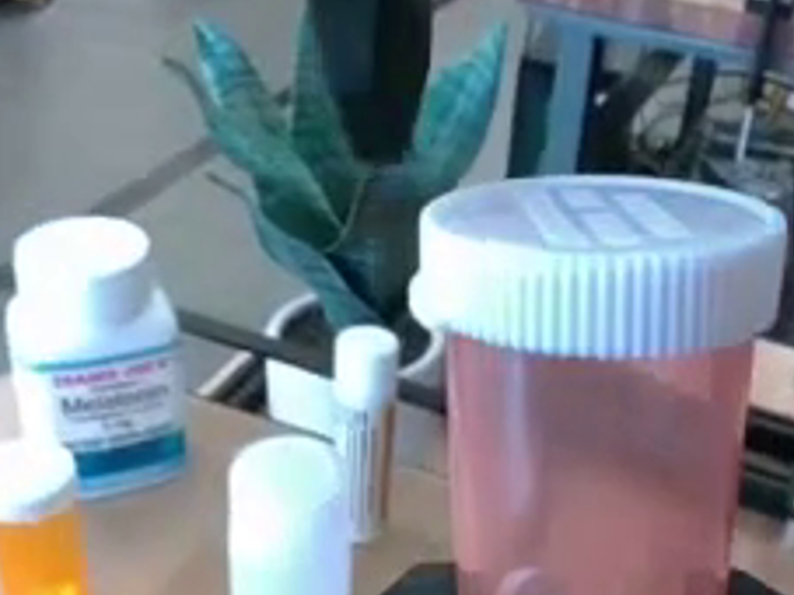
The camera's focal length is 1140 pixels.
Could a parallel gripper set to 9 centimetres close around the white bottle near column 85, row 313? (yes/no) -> Yes
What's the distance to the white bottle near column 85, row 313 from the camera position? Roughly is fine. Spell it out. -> Thirty-four centimetres
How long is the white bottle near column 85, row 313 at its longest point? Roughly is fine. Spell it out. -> Nine centimetres
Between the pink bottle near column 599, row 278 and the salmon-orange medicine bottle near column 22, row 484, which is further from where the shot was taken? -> The salmon-orange medicine bottle
